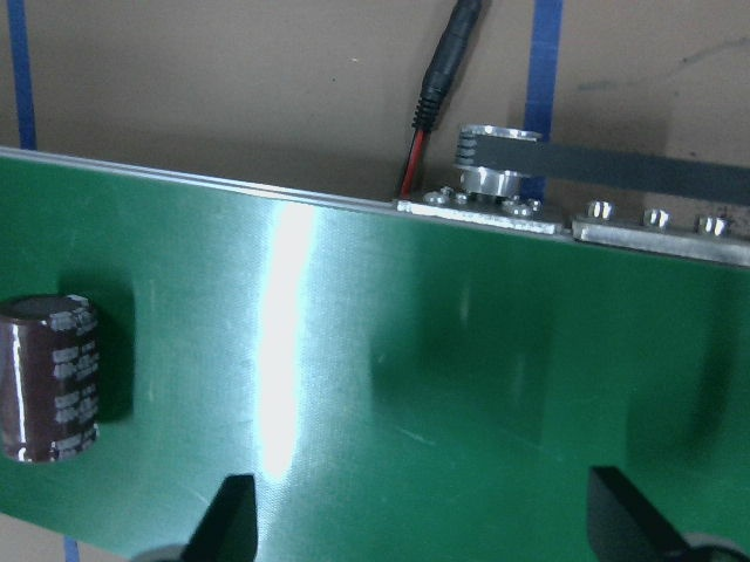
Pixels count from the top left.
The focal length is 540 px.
How far do I need to slide sideways to line up with the capacitor at pixel (48, 330) in millimeters?
Maybe 118 mm to the left.
Compute the distance along the gripper's forward axis from the finger tips to the capacitor at pixel (48, 330). Give it in millimeters.
About 18 mm, forward only.
In the wrist camera, up or down from the end effector centerline, how far is the capacitor at pixel (48, 330) in millimeters?
Should be 42 mm up.
